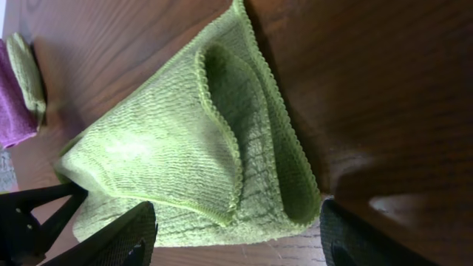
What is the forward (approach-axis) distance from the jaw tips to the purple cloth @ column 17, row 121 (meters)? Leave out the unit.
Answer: 0.254
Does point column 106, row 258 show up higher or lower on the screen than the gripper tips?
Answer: lower
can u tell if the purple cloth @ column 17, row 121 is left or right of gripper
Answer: left
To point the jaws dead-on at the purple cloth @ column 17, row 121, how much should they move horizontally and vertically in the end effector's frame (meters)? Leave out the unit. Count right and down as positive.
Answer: [-0.325, 0.061]
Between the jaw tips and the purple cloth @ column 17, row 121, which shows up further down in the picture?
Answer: the jaw tips
